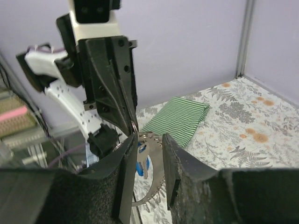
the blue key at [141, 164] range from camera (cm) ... 21.2
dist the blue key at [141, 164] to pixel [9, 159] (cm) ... 76.1
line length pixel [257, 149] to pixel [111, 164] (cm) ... 63.8
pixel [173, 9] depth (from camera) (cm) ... 71.9
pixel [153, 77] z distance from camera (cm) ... 86.7
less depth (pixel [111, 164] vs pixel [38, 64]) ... pixel [111, 164]
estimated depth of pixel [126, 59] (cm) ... 22.6
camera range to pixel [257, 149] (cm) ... 59.6
